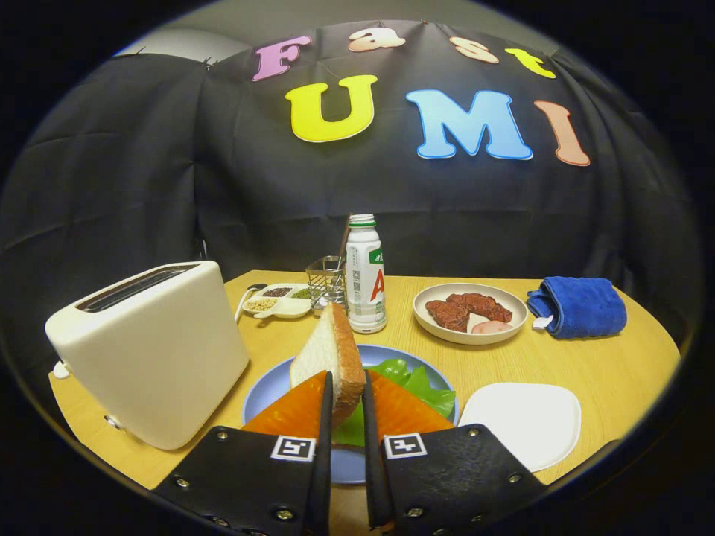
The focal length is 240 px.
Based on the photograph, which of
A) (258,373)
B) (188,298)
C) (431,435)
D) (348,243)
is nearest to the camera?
(431,435)

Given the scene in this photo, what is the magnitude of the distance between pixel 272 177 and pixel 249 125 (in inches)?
11.21

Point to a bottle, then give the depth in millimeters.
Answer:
[365,275], 361 millimeters

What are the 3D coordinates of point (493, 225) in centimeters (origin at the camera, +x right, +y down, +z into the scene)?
(40.0, -14.5, 63.0)

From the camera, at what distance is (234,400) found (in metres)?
0.210

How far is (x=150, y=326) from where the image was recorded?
0.426ft

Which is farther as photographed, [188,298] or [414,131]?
[414,131]

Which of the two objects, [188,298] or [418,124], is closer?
[188,298]

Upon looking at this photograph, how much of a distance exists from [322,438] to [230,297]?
0.595 metres

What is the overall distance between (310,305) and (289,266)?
1.264ft

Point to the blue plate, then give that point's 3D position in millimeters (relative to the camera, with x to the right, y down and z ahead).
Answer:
(266, 394), at (-91, 146, 202)

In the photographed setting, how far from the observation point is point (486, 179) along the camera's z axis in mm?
597

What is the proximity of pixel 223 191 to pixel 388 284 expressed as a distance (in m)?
0.717

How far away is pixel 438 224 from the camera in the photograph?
670mm

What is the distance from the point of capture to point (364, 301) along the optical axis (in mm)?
374

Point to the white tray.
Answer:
(523, 420)

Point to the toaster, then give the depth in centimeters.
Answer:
(158, 350), 13.2 centimeters

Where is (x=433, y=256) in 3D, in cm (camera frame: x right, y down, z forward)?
(22.4, -4.0, 69.9)

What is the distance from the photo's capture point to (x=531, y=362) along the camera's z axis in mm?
249

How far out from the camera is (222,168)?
75.4 cm

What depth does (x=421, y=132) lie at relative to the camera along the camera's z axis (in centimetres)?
60.2
